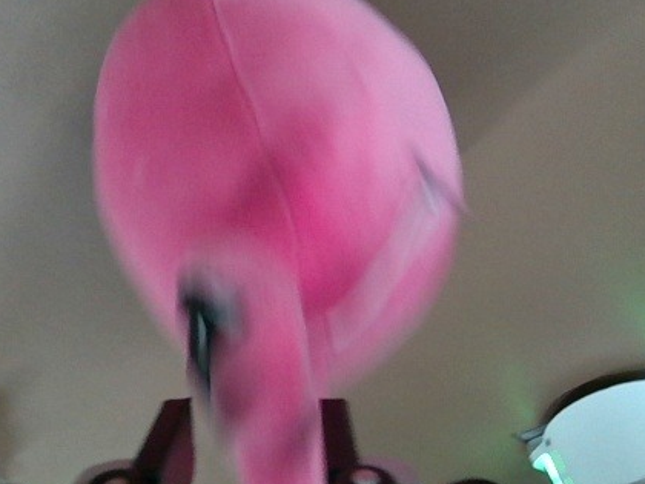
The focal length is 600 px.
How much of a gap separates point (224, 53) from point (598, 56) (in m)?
0.229

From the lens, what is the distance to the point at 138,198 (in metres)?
0.207

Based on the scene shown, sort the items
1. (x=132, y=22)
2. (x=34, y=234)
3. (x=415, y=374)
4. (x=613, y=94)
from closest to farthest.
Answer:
(x=132, y=22) → (x=613, y=94) → (x=34, y=234) → (x=415, y=374)

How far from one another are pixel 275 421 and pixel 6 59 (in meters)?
0.247

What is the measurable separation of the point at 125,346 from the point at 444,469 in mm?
382

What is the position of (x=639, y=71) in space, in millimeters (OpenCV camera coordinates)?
(179, -97, 339)

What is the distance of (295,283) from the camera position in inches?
7.27

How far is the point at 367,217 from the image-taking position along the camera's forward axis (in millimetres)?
215

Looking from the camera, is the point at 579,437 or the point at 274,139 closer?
the point at 274,139

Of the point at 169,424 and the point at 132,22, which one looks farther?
the point at 132,22

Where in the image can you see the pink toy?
(277, 172)

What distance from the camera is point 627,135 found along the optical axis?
0.369 m

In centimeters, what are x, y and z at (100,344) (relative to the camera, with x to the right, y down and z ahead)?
(-17.4, 8.0, 46.0)

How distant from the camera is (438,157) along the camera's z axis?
0.743 ft

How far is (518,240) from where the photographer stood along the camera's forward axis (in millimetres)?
423

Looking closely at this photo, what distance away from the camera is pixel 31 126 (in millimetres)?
324

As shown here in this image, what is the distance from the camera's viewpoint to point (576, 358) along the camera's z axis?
0.533m

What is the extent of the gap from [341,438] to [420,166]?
11.9 cm
